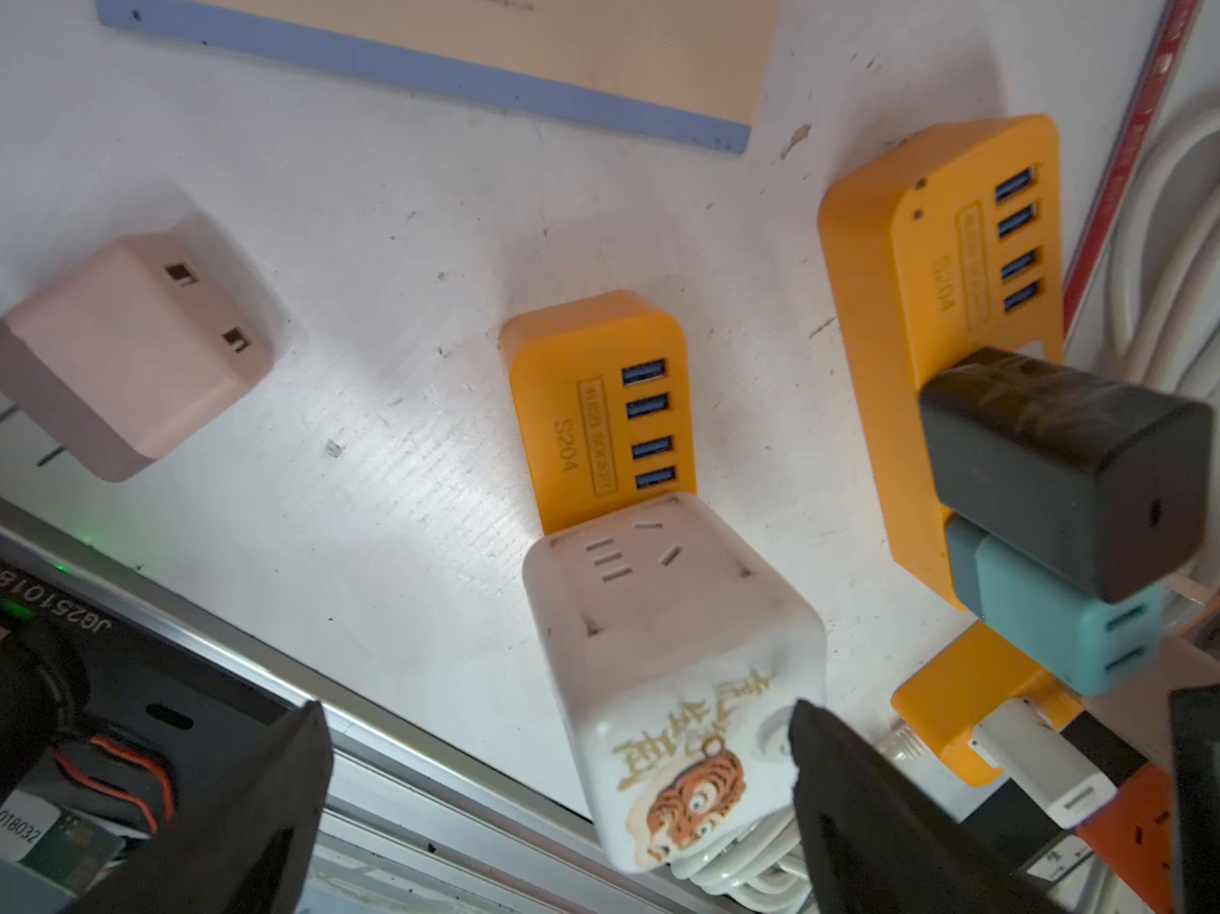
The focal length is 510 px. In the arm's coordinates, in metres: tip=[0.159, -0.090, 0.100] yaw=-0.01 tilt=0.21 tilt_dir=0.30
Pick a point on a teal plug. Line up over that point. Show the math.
Teal plug: at (1094, 641)
Going straight down, the gripper lands at: (530, 627)
Offset right in the image ~ 0.158 m
Offset up in the image ~ -0.021 m
Image right, in the arm's axes = (cos(yaw), sin(yaw)) = (cos(-0.01), sin(-0.01)) = (1.000, -0.010)
Image up, in the arm's axes = (-sin(yaw), cos(yaw)) = (0.010, 1.000)
Move = offset right * image right + offset up * image up = 0.158 * (1.000, -0.010) + (-0.021) * (0.010, 1.000) = (0.158, -0.023) m
Goal = tip + move = (0.159, -0.090) + (0.158, -0.023) = (0.317, -0.113) m
Distance to move = sqrt(0.158**2 + (-0.023)**2) = 0.160 m
Lined up before the move (within 0.02 m)? 0.160 >= 0.02, so no
